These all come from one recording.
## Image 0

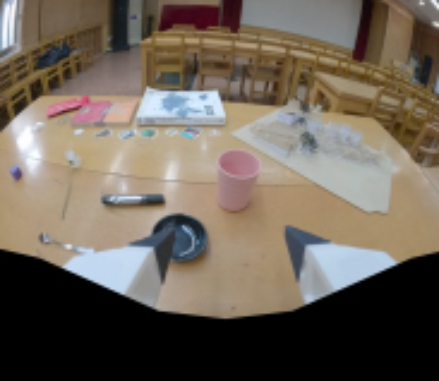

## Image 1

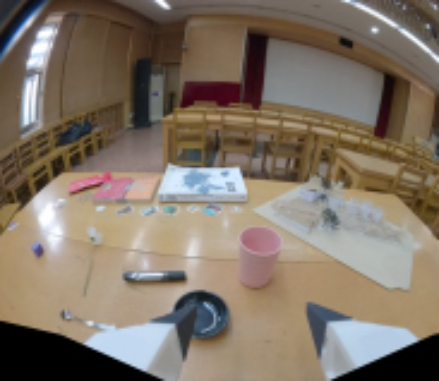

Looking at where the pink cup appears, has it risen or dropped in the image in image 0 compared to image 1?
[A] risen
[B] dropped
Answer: [A] risen
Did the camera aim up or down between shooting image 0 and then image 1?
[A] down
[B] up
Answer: [B] up
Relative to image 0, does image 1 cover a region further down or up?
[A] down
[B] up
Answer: [B] up
